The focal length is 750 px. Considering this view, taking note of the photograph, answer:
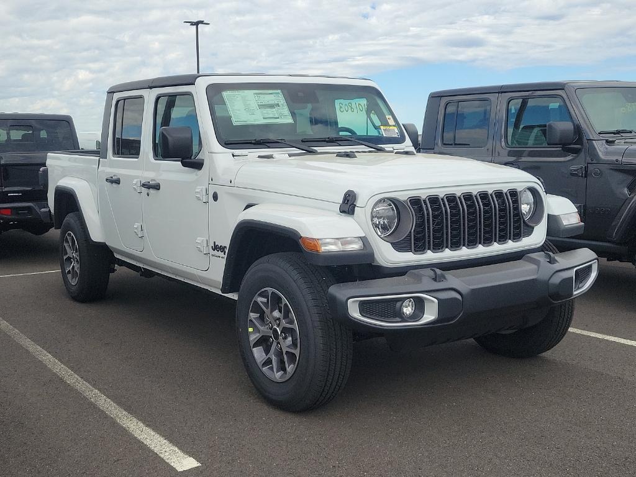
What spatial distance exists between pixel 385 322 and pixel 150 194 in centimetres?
258

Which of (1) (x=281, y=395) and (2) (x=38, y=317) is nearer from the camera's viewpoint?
(1) (x=281, y=395)

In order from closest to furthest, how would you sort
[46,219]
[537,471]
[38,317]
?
[537,471]
[38,317]
[46,219]

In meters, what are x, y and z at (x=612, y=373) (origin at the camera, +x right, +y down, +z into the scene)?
(1.97, 0.91, 5.00)

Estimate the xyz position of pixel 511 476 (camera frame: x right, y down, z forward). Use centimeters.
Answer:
(91, 111, 350)

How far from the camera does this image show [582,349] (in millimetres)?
5578

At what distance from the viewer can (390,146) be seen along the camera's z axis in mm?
5715

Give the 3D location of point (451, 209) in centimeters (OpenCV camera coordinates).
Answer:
(75, -16, 421)

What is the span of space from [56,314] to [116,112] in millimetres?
1925

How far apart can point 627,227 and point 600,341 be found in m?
1.31

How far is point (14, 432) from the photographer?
4.08 meters

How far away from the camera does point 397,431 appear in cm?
405

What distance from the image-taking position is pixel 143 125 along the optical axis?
19.5ft

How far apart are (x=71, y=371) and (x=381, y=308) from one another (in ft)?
8.11

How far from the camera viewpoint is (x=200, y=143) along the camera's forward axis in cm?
513

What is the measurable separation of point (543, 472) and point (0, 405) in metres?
3.14

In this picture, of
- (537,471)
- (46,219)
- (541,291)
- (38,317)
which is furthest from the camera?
(46,219)

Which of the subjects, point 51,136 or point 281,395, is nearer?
point 281,395

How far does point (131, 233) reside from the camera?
608cm

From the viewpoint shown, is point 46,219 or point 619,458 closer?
point 619,458

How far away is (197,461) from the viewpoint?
12.1 feet

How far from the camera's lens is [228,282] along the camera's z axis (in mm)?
4734

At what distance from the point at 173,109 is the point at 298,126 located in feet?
3.19
